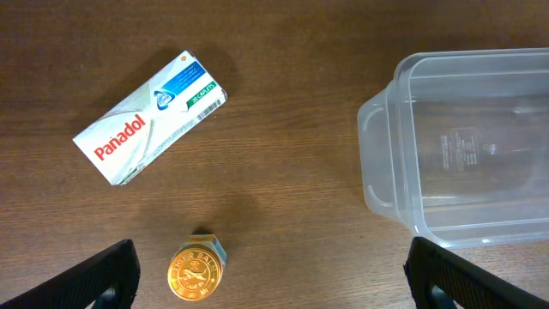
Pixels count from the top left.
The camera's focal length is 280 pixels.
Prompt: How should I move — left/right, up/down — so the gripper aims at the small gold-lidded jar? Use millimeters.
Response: 56 mm left, 90 mm down

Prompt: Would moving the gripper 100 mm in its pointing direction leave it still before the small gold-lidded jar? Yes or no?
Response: no

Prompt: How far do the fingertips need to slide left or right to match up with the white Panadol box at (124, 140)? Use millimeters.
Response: 123 mm left

